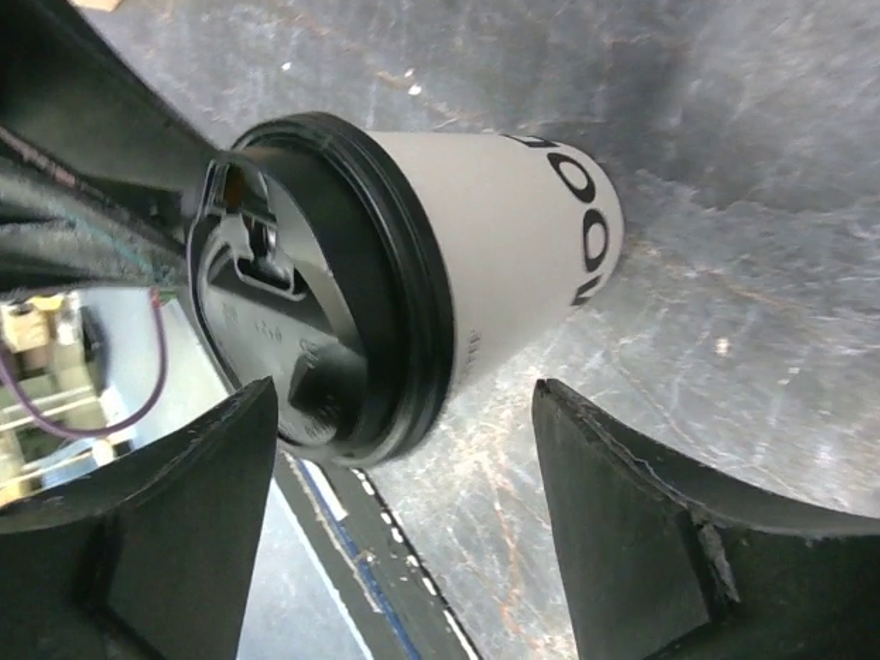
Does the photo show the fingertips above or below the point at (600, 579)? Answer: In the photo, the fingertips are above the point at (600, 579).
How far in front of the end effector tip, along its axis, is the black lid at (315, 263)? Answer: Roughly 6 mm ahead of the tips.
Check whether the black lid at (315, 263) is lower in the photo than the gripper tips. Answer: No.
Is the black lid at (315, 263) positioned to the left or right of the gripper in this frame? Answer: Left, as far as I can tell.
